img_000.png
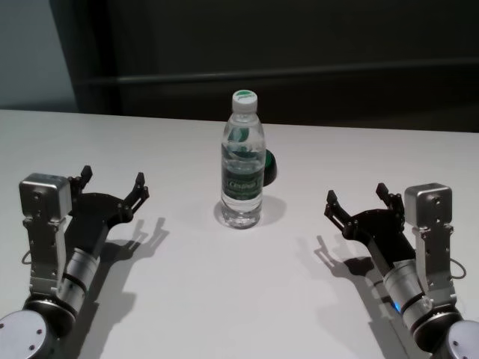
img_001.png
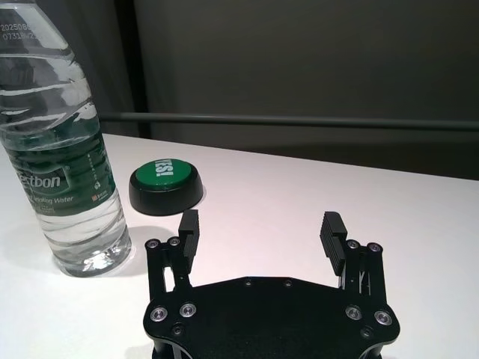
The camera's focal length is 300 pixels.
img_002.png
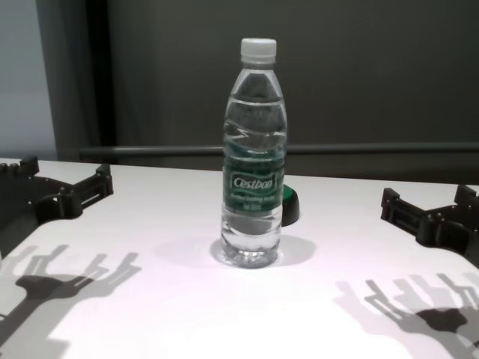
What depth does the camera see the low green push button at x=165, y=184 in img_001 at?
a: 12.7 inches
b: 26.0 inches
a
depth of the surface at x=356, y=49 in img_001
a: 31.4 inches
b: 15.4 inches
a
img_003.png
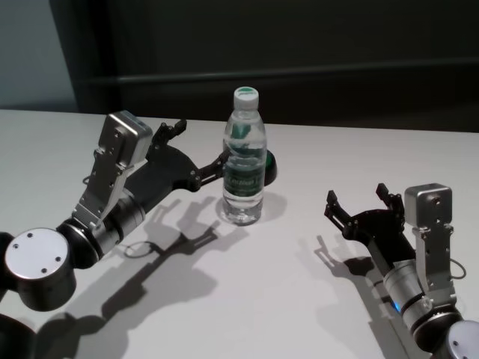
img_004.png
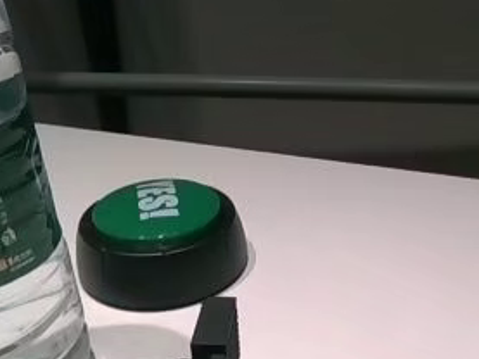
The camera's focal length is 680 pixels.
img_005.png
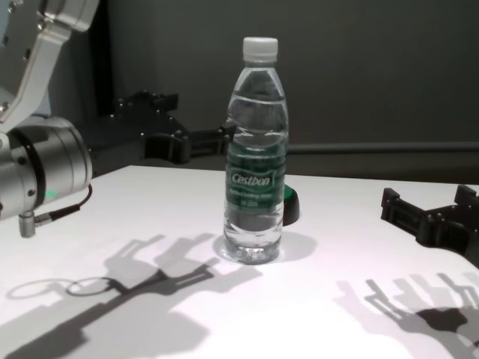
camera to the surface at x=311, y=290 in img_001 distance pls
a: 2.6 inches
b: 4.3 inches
b
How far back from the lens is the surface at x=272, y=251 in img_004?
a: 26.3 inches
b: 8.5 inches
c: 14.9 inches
c
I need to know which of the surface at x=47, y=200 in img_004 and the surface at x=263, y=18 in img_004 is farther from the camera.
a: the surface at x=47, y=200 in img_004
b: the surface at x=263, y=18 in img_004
b
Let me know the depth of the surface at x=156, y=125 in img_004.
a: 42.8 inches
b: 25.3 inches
a
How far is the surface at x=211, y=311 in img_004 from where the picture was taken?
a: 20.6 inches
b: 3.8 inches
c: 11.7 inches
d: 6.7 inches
d
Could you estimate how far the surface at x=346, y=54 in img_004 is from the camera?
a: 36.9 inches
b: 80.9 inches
a
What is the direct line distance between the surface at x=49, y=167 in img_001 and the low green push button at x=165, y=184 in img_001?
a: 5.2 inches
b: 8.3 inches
a
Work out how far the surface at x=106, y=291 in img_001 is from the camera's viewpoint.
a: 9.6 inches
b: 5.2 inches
a
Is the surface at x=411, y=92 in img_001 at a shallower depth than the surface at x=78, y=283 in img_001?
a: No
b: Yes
a
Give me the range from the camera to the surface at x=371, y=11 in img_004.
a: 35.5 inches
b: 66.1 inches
a
